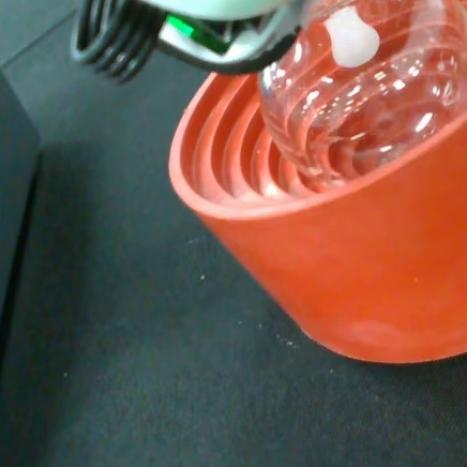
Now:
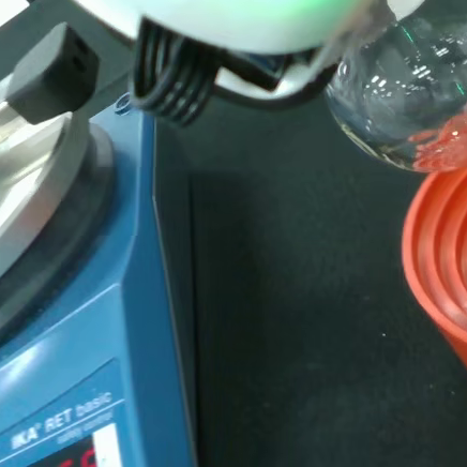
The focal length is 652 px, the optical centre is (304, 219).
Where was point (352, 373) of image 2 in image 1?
[163, 323]
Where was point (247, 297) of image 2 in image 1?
[73, 260]
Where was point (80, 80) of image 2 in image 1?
out of view
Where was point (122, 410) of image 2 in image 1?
out of view
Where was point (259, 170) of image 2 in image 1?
[112, 134]
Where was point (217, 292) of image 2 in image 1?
[44, 261]
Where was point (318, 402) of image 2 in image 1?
[121, 360]
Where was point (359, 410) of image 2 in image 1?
[161, 362]
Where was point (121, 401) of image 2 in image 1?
out of view
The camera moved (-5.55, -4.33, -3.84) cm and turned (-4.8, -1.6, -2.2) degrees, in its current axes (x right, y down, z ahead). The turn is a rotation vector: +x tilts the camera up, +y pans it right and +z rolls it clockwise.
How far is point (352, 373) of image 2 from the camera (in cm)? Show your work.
Same point in image 1: (163, 323)
Lens distortion: small
With the camera's turn undone = (163, 323) rotated by (4.8, 1.6, 2.2) degrees = (180, 262)
Disparity in x = 180 - 352 = -172 px
Pixels from centre = 180 - 304 = -124 px
Depth = (focal length * move right - pixels from centre * move ahead) / disparity = (652 * (-5.55) - (-124) * (-3.84)) / (-172) = (-3618.6 - 476.16) / (-172) = -4094.76 / (-172) = 23.8 cm
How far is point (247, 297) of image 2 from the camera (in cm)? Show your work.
Same point in image 1: (73, 260)
Lens distortion: small
With the camera's turn undone = (73, 260) rotated by (4.8, 1.6, 2.2) degrees = (93, 197)
Disparity in x = 93 - 247 = -154 px
Pixels from centre = 93 - 304 = -211 px
Depth = (focal length * move right - pixels from centre * move ahead) / disparity = (652 * (-5.55) - (-211) * (-3.84)) / (-154) = (-3618.6 - 810.24) / (-154) = -4428.84 / (-154) = 28.8 cm
